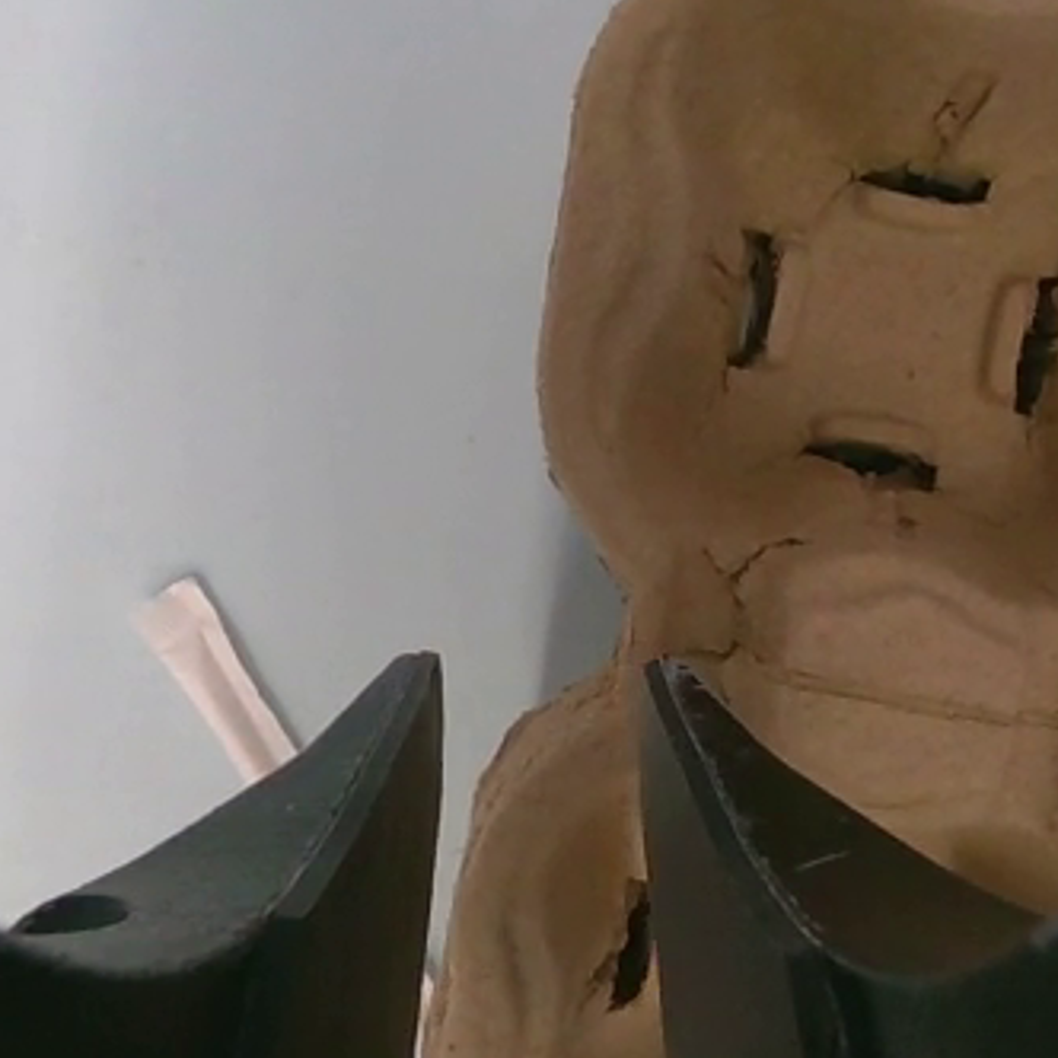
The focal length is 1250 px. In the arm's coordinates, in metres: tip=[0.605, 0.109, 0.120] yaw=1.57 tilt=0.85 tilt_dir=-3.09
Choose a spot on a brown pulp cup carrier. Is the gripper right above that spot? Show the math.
Brown pulp cup carrier: at (973, 237)
Spot straight below the gripper: (571, 610)
Error right in the picture ≈ 0.064 m
Error up in the picture ≈ 0.061 m
Picture right, in the arm's axes = (cos(yaw), sin(yaw)) = (cos(1.57), sin(1.57)) = (0.001, 1.000)
Picture up, in the arm's axes = (-sin(yaw), cos(yaw)) = (-1.000, 0.001)
Move = error right × picture right + error up × picture up = 0.064 × (0.001, 1.000) + 0.061 × (-1.000, 0.001) = (-0.061, 0.064) m
Goal = tip + move = (0.605, 0.109) + (-0.061, 0.064) = (0.544, 0.173) m
Length of the move = √((-0.061)² + 0.064²) = 0.088 m
Lined up (within 0.02 m)? 0.088 ≥ 0.02, so no
